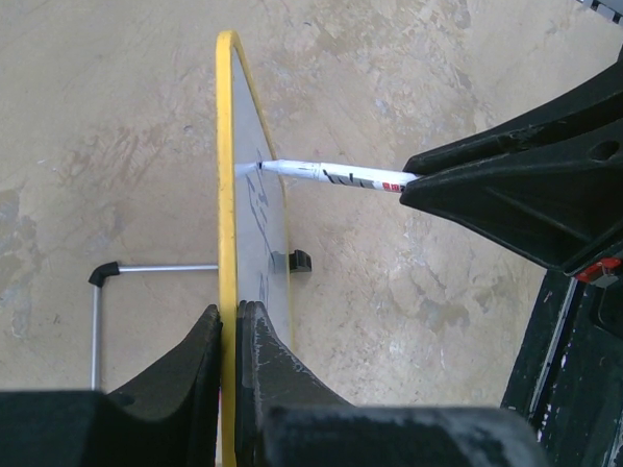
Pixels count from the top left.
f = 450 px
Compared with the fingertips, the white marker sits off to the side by 0.041 m right.
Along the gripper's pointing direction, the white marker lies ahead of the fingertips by 0.092 m.
